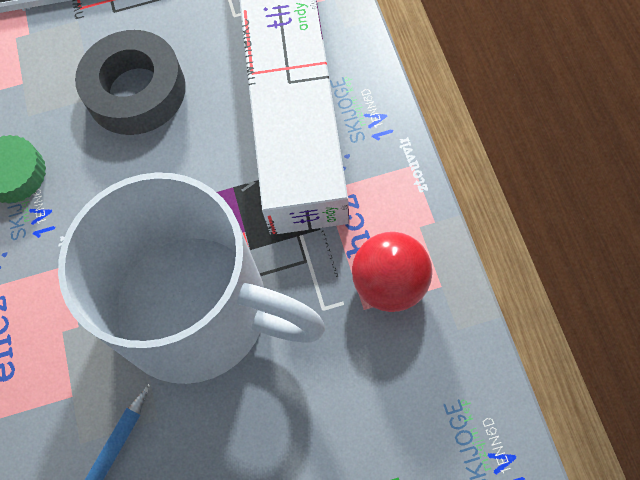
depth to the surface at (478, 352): 0.371 m
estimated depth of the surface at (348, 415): 0.364 m
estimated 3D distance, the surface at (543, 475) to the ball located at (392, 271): 0.119 m
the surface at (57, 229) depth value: 0.411 m
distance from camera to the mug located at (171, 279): 0.392 m
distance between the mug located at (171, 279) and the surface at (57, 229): 0.075 m
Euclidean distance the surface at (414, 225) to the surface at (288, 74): 0.106 m
